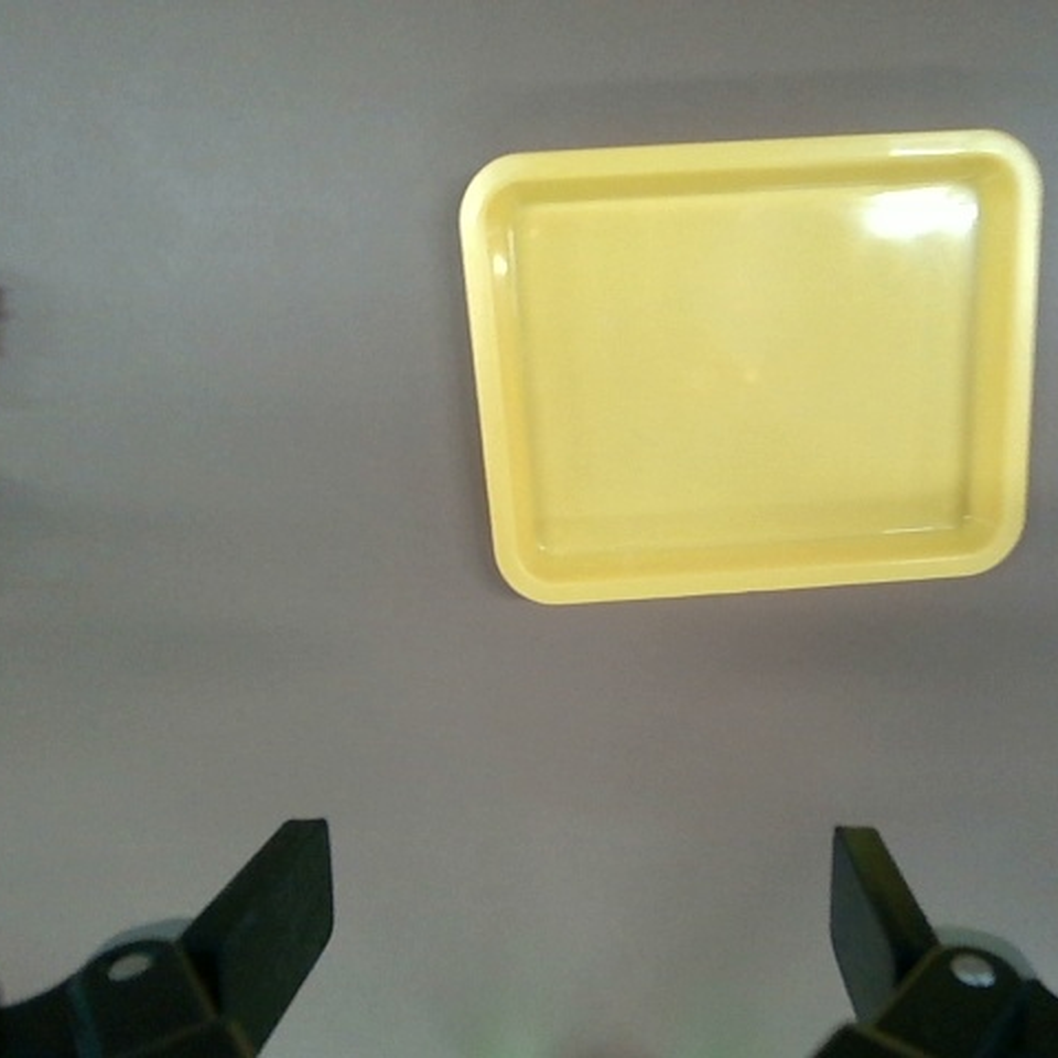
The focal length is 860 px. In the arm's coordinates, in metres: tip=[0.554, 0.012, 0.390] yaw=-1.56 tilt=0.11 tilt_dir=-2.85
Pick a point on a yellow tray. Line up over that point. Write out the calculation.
Yellow tray: at (757, 351)
Going straight down, the gripper lands at: (604, 489)
Error right in the image ≈ 0.096 m
Error up in the image ≈ 0.086 m
Image right, in the arm's axes = (cos(yaw), sin(yaw)) = (cos(-1.56), sin(-1.56)) = (0.011, -1.000)
Image up, in the arm's axes = (-sin(yaw), cos(yaw)) = (1.000, 0.011)
Move = error right * image right + error up * image up = 0.096 * (0.011, -1.000) + 0.086 * (1.000, 0.011) = (0.087, -0.095) m
Target = tip + move = (0.554, 0.012) + (0.087, -0.095) = (0.641, -0.083) m
Distance to move = sqrt(0.087^2 + (-0.095)^2) = 0.129 m
Lined up before the move (within 0.02 m)? 0.129 >= 0.02, so no
